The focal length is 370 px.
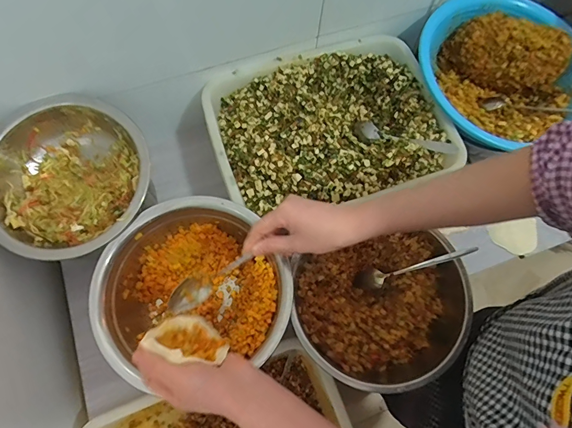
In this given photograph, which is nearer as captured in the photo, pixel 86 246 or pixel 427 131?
pixel 86 246

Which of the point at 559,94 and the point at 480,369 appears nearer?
the point at 480,369

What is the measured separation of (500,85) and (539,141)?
43.9cm

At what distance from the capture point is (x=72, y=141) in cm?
61.6

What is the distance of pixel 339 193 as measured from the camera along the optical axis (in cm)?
58.7

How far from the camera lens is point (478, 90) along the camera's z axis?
0.761 meters

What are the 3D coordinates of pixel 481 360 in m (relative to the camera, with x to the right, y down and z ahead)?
(0.232, 0.174, 0.442)

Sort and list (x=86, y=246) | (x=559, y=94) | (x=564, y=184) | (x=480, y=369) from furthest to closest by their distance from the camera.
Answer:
(x=559, y=94), (x=86, y=246), (x=480, y=369), (x=564, y=184)

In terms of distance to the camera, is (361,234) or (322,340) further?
(322,340)

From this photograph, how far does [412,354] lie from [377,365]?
0.062 m

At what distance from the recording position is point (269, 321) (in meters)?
0.511

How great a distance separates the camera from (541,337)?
13.07 inches

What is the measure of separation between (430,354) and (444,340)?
37 millimetres

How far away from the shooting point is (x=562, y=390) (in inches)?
10.88

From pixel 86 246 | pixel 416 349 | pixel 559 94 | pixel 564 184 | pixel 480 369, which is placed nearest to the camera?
pixel 564 184

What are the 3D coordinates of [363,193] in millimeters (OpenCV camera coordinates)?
(121, -32, 586)

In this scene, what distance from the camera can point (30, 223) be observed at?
55.1 centimetres

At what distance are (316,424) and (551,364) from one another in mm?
221

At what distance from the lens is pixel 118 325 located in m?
0.516

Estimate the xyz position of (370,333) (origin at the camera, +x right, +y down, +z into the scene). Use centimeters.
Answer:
(13.1, 18.6, 58.1)

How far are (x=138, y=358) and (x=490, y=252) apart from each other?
63.3cm

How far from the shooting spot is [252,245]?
18.22 inches

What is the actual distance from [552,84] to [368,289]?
552mm
